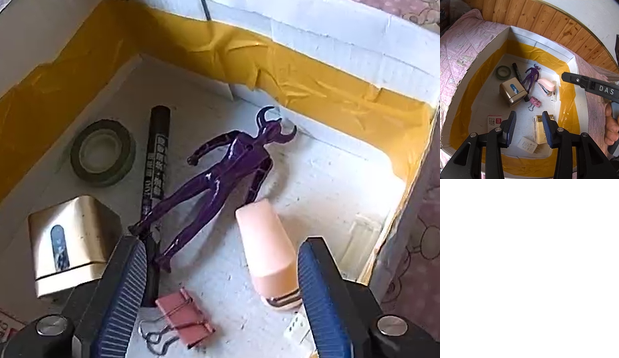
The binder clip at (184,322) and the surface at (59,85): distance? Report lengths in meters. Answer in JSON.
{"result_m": 0.170}
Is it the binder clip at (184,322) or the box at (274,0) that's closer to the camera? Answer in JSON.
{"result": "box"}
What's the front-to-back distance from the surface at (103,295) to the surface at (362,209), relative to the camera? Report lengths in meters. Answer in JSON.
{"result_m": 0.141}
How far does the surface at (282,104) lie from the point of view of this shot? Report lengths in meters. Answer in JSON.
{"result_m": 0.244}
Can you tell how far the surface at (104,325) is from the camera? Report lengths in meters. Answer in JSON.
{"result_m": 0.082}
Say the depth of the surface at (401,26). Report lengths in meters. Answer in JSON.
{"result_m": 0.139}
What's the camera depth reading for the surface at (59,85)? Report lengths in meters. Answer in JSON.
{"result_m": 0.256}
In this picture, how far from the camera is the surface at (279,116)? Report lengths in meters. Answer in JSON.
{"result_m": 0.261}
